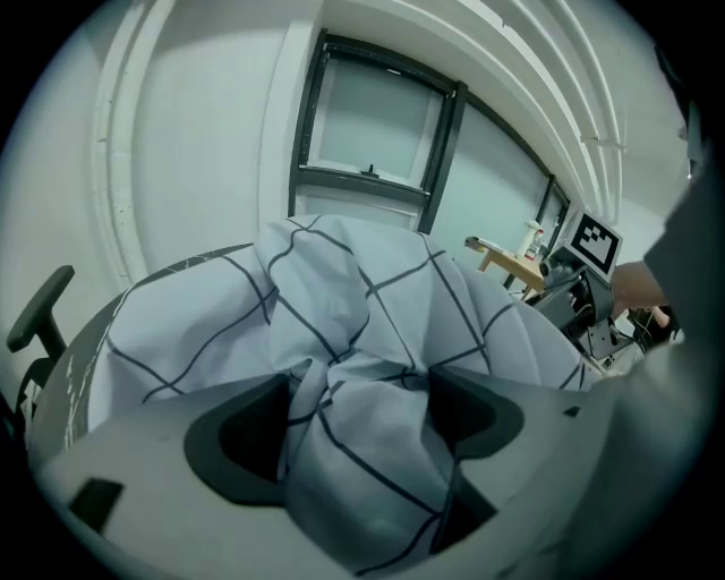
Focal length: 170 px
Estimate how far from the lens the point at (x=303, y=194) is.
89.8 cm
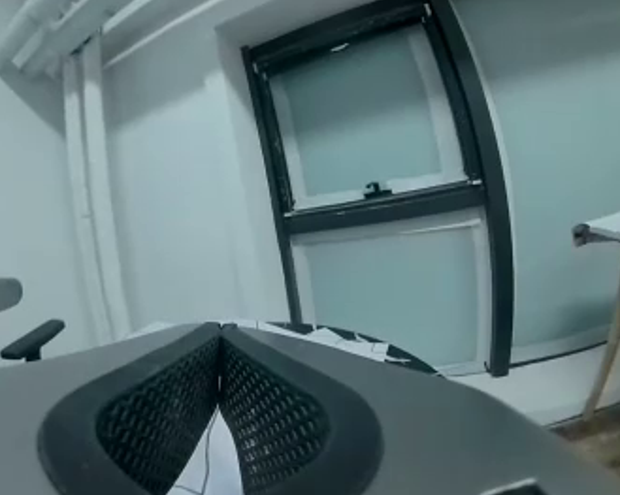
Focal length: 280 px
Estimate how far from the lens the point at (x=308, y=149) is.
127.4 cm
